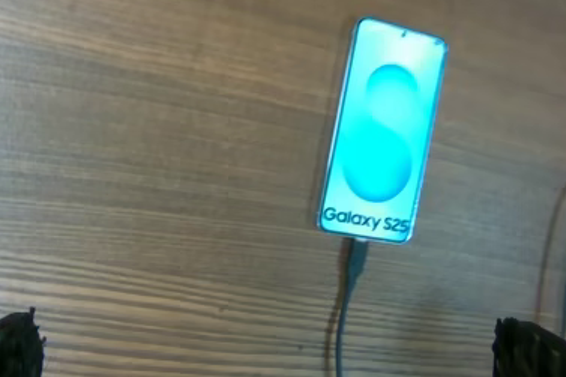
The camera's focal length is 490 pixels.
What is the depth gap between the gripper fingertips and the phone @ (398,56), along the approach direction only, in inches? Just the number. 10.3
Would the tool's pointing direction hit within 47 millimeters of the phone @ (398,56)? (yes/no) no
